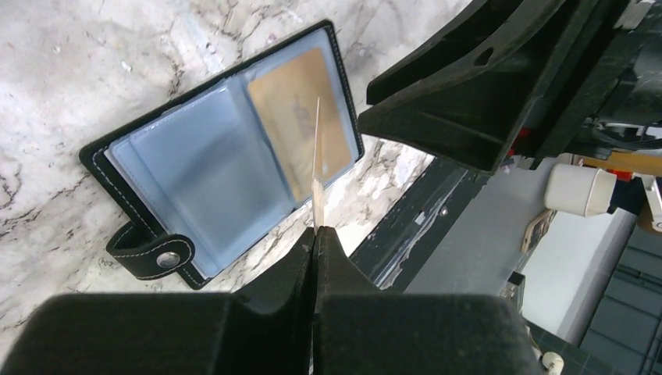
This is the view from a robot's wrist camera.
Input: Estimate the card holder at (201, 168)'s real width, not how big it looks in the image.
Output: 3.8 in
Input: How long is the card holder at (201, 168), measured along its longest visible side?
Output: 6.2 in, roughly.
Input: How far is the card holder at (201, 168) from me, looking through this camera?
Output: About 6.9 in from the camera.
